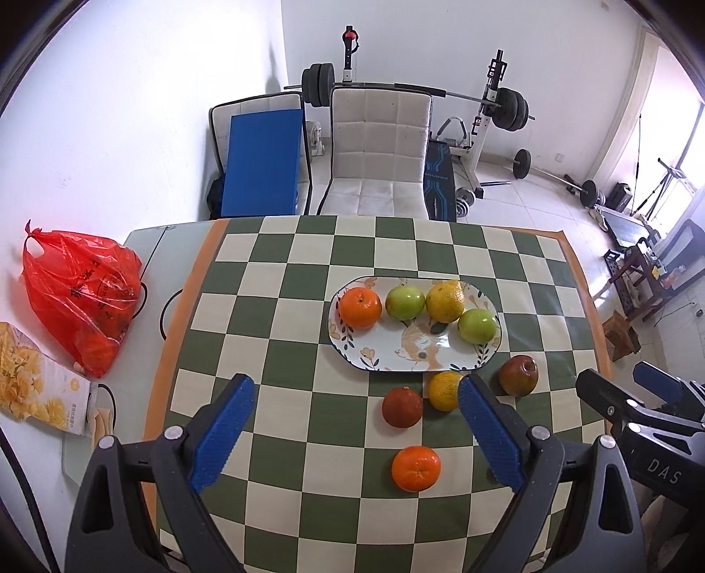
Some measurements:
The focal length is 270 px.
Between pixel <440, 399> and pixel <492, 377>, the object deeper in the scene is pixel <492, 377>.
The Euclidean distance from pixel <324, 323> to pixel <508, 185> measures 217.8 centimetres.
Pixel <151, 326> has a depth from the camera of 41.4 centimetres.
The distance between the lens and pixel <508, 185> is 184.4 centimetres.
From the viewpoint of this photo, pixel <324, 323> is 42.2 centimetres away.
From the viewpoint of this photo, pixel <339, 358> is 39.5 centimetres away.
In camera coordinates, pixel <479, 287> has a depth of 46.0 centimetres.
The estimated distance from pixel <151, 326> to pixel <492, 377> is 61.7 centimetres.
